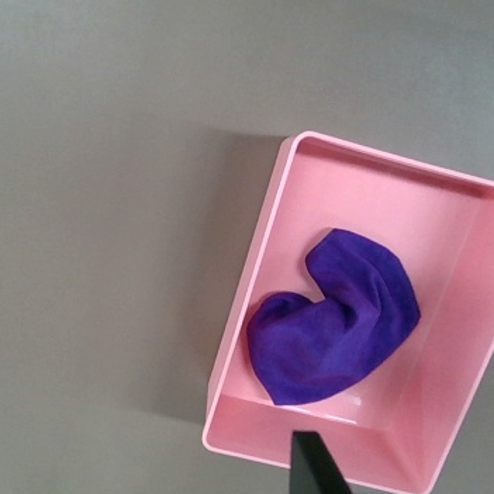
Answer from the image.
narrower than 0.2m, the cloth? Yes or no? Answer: yes
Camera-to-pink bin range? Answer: The depth is 0.515m.
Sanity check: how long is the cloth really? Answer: Somewhere around 0.201m.
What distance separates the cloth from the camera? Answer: It's about 0.551m away.
